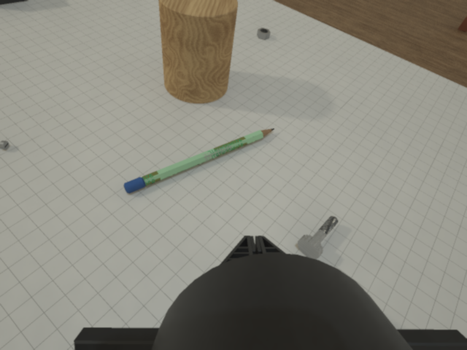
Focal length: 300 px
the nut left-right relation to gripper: right
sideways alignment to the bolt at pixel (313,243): right by 0.03 metres
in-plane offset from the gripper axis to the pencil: left by 0.04 metres, then up by 0.04 metres
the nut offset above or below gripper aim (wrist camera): up by 0.16 metres
